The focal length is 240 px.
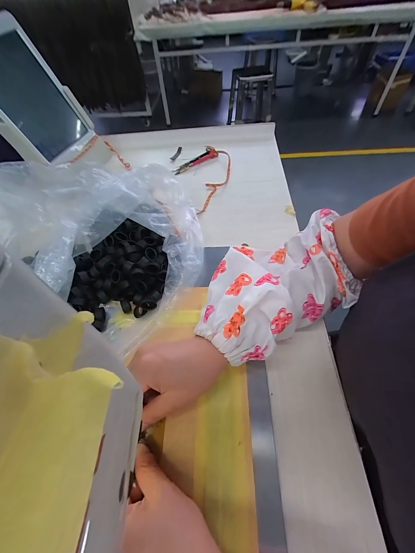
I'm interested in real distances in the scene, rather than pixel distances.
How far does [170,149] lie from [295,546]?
0.670 m

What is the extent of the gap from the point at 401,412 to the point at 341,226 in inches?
7.43

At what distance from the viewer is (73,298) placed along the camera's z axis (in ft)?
1.003

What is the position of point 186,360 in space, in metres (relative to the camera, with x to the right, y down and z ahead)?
(-0.019, 0.077, 0.218)

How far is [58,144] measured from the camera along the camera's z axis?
0.464 metres

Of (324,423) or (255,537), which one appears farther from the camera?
(324,423)

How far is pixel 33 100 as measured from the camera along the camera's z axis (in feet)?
1.395

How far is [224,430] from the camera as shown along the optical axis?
0.238 metres

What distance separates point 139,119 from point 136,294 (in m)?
2.679

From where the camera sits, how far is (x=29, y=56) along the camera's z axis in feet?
1.370

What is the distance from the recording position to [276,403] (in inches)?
9.90

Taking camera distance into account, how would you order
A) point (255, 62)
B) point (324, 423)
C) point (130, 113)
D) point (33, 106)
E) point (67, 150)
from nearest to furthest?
point (324, 423)
point (33, 106)
point (67, 150)
point (255, 62)
point (130, 113)

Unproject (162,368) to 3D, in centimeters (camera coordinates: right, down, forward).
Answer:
(-4.0, 8.2, 21.2)

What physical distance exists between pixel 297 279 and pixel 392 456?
6.21 inches

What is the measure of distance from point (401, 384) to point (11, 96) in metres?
0.641

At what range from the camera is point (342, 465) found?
21.7 centimetres

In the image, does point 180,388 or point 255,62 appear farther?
point 255,62

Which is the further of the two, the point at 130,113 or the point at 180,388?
the point at 130,113

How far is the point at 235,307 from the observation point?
23.6 centimetres

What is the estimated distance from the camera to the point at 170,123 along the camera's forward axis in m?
2.231

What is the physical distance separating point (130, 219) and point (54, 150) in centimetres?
25.5

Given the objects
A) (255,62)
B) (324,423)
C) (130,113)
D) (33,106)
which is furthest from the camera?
(130,113)

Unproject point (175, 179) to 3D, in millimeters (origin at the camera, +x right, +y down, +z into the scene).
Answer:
(-55, -166, 408)
